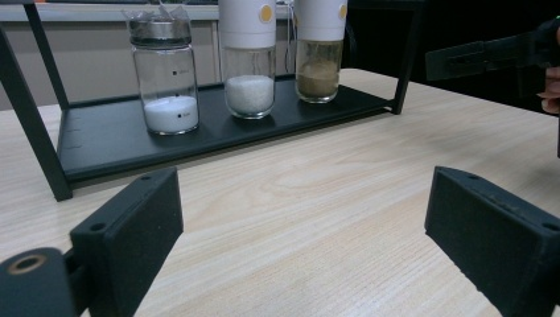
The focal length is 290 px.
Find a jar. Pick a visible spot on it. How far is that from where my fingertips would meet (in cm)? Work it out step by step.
Where the fingertips would meet: pixel (304, 177), depth ≈ 11.4 cm
Jar: pixel (160, 36), depth ≈ 25.1 cm
Forward = object depth - fingertip depth = 25.1 - 11.4 = 13.7 cm
Right of the fingertips ≈ -11.5 cm
Down from the fingertips ≈ -11.5 cm
Total distance = √(forward² + right² + down²) = √(13.7² + (-11.5)² + (-11.5)²) = 21.3 cm
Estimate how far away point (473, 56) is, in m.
0.210
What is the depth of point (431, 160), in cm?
28.0
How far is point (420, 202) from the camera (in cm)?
21.9
